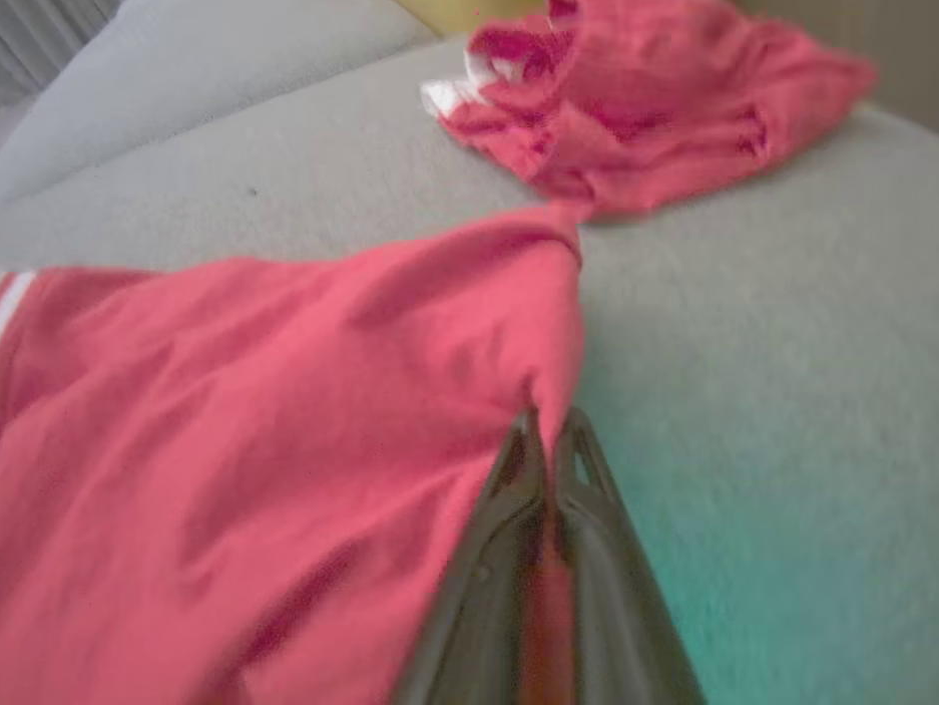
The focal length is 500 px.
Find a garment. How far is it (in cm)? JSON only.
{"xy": [638, 96], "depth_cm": 19.1}
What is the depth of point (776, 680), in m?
0.097
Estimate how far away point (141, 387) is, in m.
0.145
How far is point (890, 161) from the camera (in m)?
0.192
